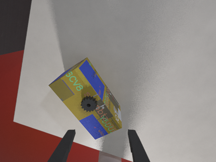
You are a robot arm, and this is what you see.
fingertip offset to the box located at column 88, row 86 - left: 0.028 meters, up: 0.016 meters, forward: 0.084 meters
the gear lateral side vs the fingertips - left
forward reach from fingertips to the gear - 0.076 meters
